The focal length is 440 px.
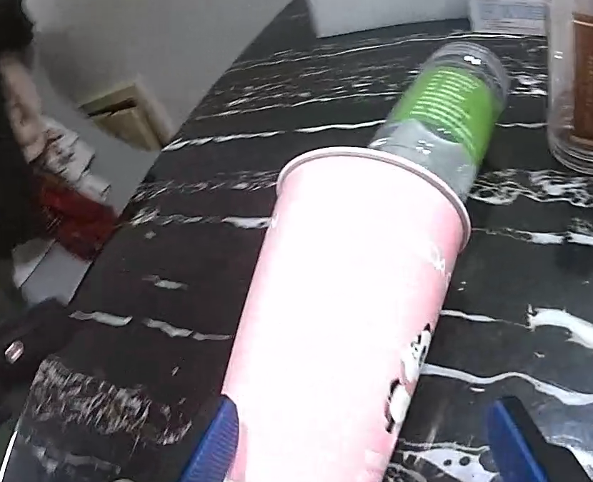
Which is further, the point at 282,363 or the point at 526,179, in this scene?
the point at 526,179

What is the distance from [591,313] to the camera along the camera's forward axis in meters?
0.170

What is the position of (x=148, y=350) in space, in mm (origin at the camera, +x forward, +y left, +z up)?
(262, 95, -67)

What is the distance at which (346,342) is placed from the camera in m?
0.130

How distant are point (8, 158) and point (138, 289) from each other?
609 millimetres

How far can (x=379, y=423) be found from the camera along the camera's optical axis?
0.420 ft

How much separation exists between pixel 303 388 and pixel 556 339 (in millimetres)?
124

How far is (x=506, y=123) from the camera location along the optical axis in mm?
273

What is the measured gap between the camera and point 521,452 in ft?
0.267

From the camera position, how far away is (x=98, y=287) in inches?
12.82

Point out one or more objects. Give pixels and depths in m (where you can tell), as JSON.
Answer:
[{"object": "clear bottle", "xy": [448, 108]}, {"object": "pink cup", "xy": [344, 340], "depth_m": 0.130}]

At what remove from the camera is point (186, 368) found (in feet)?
0.793

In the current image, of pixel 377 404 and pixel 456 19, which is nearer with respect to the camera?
pixel 377 404

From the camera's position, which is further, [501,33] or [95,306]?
[501,33]

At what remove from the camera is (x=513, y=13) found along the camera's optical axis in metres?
0.332

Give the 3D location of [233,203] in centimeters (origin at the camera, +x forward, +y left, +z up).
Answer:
(32.0, 4.7, 2.7)

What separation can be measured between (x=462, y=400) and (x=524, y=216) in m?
0.111

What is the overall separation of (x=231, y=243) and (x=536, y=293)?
0.628ft
